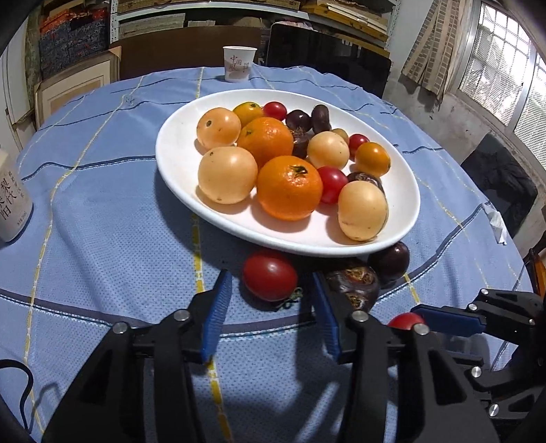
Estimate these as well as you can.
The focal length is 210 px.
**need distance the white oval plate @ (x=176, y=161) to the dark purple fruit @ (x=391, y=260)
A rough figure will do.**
My estimate is 175 millimetres.

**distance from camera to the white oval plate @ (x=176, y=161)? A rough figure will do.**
Roughly 151 millimetres.

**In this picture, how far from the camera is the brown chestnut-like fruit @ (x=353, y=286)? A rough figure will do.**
Roughly 113 millimetres from the viewpoint.

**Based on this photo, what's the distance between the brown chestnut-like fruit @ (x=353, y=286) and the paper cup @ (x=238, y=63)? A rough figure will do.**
Around 453 millimetres, point to point.

